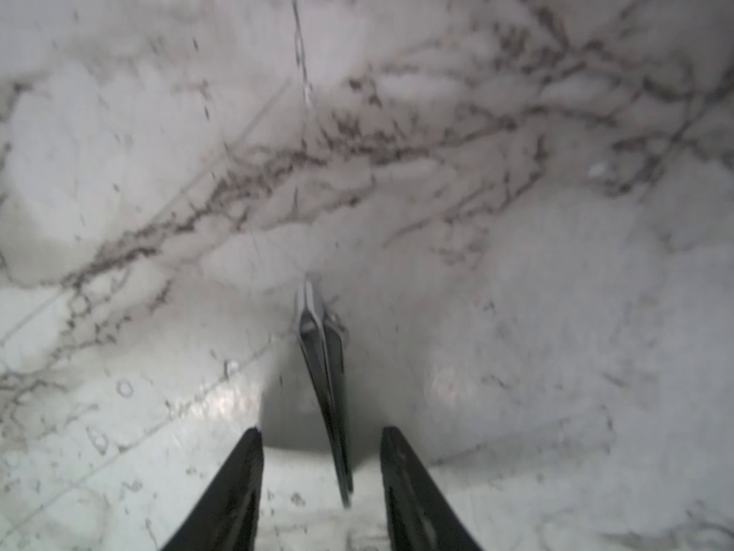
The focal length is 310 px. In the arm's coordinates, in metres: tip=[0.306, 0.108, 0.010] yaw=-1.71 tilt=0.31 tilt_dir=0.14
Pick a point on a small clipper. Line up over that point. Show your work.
Small clipper: at (319, 329)
Where the gripper would land: (325, 447)
Offset right in the image ≈ -0.002 m
Offset up in the image ≈ 0.036 m
Image right, in the arm's axes = (cos(yaw), sin(yaw)) = (cos(-1.71), sin(-1.71)) = (-0.139, -0.990)
Image up, in the arm's axes = (-sin(yaw), cos(yaw)) = (0.990, -0.139)
Move = offset right × image right + offset up × image up = -0.002 × (-0.139, -0.990) + 0.036 × (0.990, -0.139) = (0.036, -0.003) m
Target = tip + move = (0.306, 0.108) + (0.036, -0.003) = (0.342, 0.105) m
Distance to move = √(0.036² + (-0.003)²) = 0.036 m
Lined up already (within 0.02 m)? 0.036 ≥ 0.02, so no
